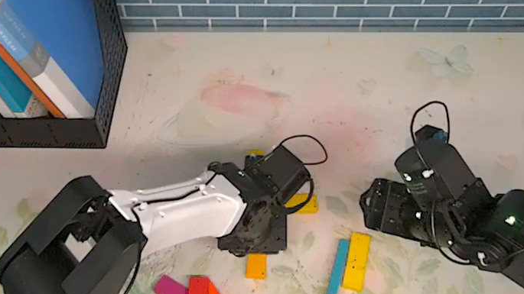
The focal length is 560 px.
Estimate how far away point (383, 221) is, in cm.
70.2
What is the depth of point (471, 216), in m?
0.592
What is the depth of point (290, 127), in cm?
107.9
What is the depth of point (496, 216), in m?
0.564
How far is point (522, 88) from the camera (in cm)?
115.3
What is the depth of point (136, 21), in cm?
126.4
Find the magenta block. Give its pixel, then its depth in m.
(166, 289), 0.872 m
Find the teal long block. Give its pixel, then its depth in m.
(340, 260), 0.877 m
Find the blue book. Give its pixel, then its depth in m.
(47, 9), 0.981 m
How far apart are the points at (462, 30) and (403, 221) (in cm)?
72.1
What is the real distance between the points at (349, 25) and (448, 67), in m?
0.235
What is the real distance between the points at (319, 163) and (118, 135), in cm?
41.0
